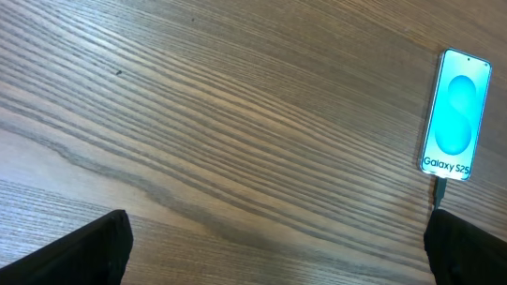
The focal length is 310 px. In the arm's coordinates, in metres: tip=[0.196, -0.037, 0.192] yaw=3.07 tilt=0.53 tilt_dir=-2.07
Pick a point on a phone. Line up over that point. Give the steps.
Phone: pixel (450, 144)
Where the gripper would land: (229, 156)
Offset right in the picture ≈ 0.251 m
Offset up in the picture ≈ 0.011 m
Picture right, in the arm's axes = (cos(yaw), sin(yaw)) = (cos(3.07), sin(3.07)) = (-0.997, 0.072)
Picture up, in the arm's axes = (-sin(yaw), cos(yaw)) = (-0.072, -0.997)
Move = offset right * picture right + offset up * picture up = 0.251 * (-0.997, 0.072) + 0.011 * (-0.072, -0.997) = (-0.251, 0.007) m
Goal = tip + move = (0.196, -0.037) + (-0.251, 0.007) = (-0.055, -0.030) m
Length of the move = sqrt((-0.251)^2 + 0.007^2) = 0.251 m
Lined up before the move (within 0.02 m)? 0.251 >= 0.02, so no
